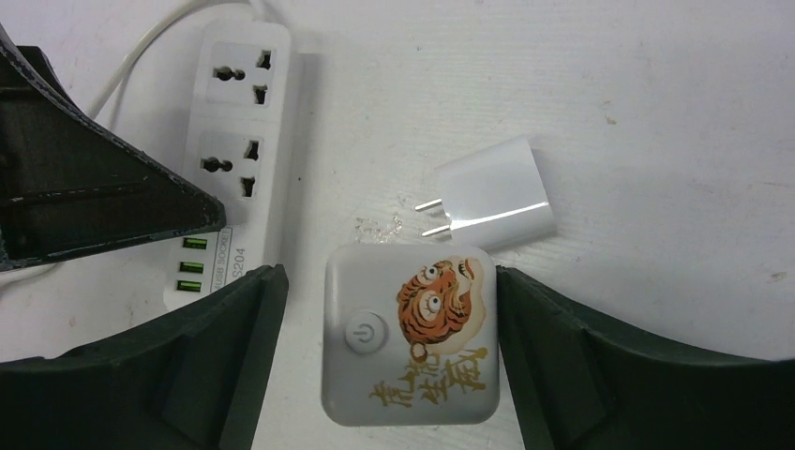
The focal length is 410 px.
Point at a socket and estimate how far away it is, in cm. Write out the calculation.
Pixel: (238, 144)
Edges: (182, 161), (288, 175)
Size in the image = √((288 − 182)² + (175 − 161)²) = 107 px
Physical size ≈ 5.7 cm
Depth = focal length × physical size / size in the image = 410 × 5.7 / 107 = 21.8 cm
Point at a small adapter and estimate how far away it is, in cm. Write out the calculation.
Pixel: (492, 201)
Edges: (464, 157), (496, 248)
Size in the image = √((496 − 464)² + (248 − 157)²) = 96 px
Physical size ≈ 4.2 cm
Depth = focal length × physical size / size in the image = 410 × 4.2 / 96 = 17.9 cm
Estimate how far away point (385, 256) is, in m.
0.13
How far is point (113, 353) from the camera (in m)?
0.07
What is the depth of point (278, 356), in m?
0.23
